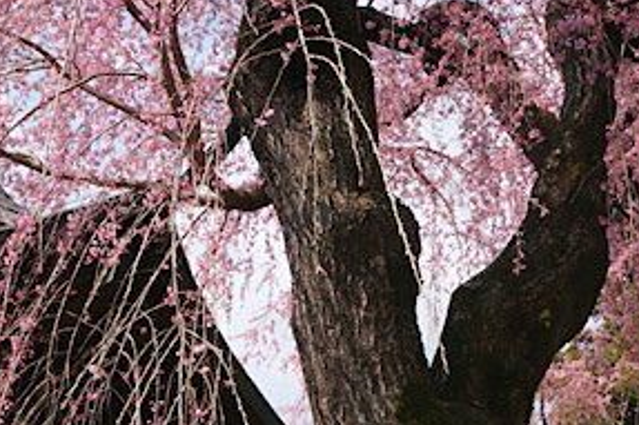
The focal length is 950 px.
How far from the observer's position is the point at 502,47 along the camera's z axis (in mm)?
4587

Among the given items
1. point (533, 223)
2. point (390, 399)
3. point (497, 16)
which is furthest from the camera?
point (497, 16)

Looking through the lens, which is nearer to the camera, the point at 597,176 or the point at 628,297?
the point at 597,176

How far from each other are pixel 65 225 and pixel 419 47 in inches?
77.3

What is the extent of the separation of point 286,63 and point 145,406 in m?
2.10

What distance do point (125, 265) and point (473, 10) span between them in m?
2.01

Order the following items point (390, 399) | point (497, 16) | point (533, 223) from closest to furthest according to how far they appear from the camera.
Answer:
point (390, 399) < point (533, 223) < point (497, 16)

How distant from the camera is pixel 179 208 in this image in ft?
12.1

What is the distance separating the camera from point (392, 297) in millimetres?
3371

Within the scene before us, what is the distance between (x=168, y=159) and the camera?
482 cm

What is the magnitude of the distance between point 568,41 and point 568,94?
0.26 metres

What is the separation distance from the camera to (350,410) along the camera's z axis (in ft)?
10.5

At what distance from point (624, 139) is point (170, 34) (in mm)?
2043

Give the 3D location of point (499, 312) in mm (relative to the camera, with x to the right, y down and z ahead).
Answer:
(708, 394, 3685)

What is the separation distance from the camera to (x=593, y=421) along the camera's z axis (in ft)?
35.5

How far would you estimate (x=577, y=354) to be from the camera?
1143cm

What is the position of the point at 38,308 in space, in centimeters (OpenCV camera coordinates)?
(-112, 39, 386)

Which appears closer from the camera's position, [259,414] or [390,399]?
[390,399]

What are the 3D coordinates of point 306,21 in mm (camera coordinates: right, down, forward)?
(-48, -761, 3897)

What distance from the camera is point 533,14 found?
497 cm

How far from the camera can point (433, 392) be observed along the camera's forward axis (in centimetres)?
323

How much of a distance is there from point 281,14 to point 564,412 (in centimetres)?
840
